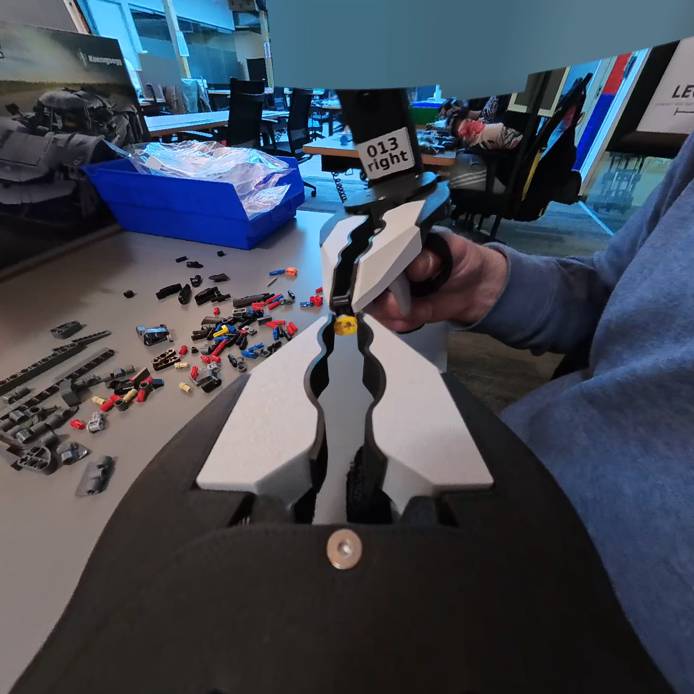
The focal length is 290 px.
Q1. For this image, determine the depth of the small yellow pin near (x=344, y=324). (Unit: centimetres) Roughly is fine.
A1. about 14 centimetres

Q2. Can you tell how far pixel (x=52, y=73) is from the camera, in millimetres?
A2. about 431 millimetres

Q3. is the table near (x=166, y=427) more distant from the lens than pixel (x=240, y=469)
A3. yes

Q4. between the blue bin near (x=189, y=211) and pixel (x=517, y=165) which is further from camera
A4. pixel (x=517, y=165)

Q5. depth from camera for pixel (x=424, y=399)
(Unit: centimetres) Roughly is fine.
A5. about 8 centimetres

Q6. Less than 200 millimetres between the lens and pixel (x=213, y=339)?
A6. no

